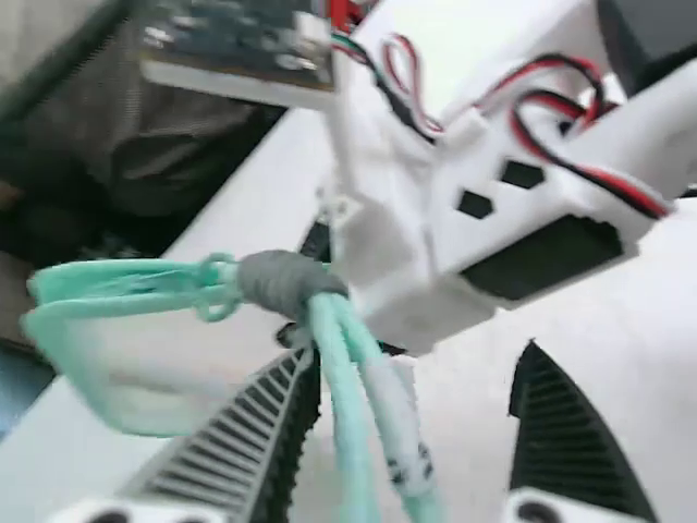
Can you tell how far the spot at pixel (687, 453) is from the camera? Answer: Around 24.6 centimetres.
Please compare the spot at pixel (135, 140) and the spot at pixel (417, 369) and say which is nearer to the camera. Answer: The spot at pixel (417, 369).
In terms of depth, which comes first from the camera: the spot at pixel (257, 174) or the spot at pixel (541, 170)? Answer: The spot at pixel (541, 170).
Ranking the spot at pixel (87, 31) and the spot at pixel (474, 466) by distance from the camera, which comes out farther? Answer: The spot at pixel (87, 31).
